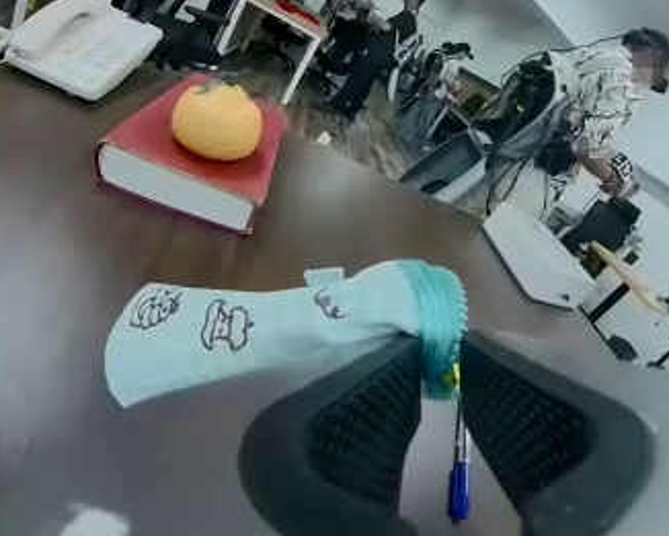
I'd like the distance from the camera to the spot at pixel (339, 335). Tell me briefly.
In camera coordinates, the spot at pixel (339, 335) has a depth of 12.1 centimeters.
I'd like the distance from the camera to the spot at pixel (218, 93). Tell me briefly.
In camera coordinates, the spot at pixel (218, 93) has a depth of 30.6 centimeters.
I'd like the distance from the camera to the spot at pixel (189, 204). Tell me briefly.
In camera coordinates, the spot at pixel (189, 204) has a depth of 33.0 centimeters.
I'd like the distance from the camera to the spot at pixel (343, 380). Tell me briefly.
In camera coordinates, the spot at pixel (343, 380) has a depth of 8.4 centimeters.
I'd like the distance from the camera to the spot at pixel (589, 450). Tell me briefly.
In camera coordinates, the spot at pixel (589, 450) has a depth of 4.6 centimeters.
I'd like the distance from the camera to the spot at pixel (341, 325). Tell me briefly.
In camera coordinates, the spot at pixel (341, 325) has a depth of 12.2 centimeters.
